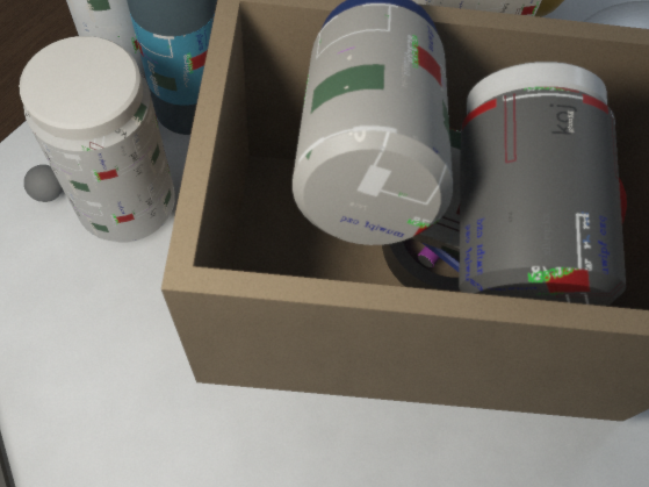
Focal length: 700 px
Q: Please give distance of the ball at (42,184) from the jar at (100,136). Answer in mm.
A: approx. 134 mm
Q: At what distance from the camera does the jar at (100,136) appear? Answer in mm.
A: approx. 410 mm
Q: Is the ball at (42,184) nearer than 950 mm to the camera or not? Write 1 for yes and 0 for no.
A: 1
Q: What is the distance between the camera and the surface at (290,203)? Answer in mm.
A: approx. 550 mm
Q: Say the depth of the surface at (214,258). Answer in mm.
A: approx. 416 mm
